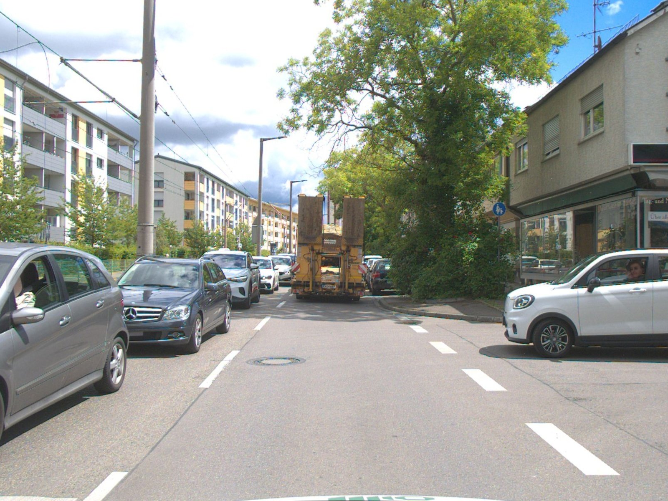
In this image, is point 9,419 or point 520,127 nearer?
point 9,419

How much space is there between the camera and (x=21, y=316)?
229 inches

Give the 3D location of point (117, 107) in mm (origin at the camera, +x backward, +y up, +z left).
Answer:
(-20618, 4146, 6583)

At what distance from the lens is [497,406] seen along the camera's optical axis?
276 inches

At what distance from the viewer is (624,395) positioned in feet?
24.5

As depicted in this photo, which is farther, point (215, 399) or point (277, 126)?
point (277, 126)

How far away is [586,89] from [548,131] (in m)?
3.73

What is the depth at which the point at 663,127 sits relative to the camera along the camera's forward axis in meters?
16.6

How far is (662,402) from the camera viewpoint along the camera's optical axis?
7.07m

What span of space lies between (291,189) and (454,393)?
71.3 meters

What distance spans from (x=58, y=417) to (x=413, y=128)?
16550 millimetres

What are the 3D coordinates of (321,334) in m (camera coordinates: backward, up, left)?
(-13.67, -1.62, 0.25)

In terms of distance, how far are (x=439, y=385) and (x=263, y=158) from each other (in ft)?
140

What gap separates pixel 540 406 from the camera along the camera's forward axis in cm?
693

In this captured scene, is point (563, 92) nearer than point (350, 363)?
No

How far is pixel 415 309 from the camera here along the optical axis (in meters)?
19.7

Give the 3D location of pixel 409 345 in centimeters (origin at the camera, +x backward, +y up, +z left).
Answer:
(-1174, -158, -131)

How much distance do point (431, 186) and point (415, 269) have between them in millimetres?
3123

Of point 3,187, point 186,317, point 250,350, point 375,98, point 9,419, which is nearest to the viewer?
point 9,419

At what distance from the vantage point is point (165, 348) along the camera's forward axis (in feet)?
33.3

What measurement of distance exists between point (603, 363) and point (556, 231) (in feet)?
46.5

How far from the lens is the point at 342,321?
54.7 feet

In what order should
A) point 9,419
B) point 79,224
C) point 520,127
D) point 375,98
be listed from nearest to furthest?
point 9,419
point 375,98
point 520,127
point 79,224
